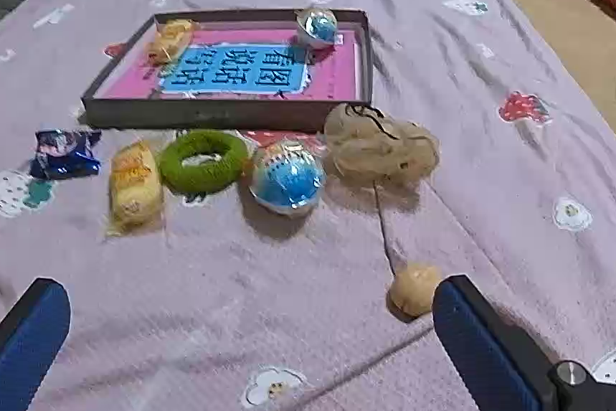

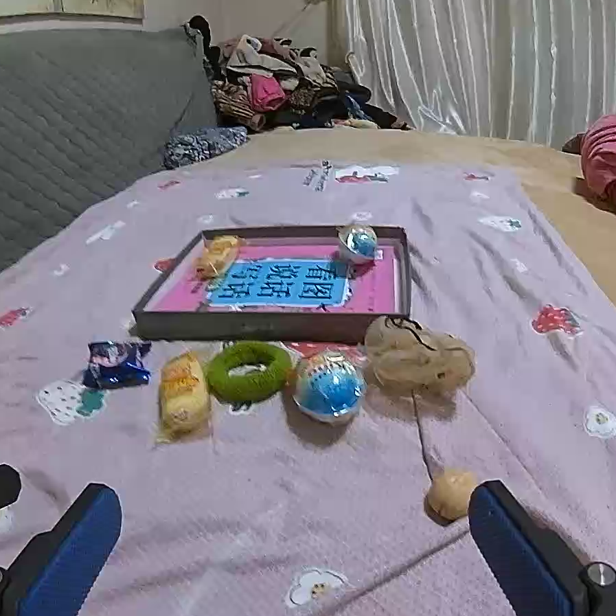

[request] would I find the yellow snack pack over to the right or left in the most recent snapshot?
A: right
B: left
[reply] B
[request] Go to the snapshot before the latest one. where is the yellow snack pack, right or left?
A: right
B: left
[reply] B
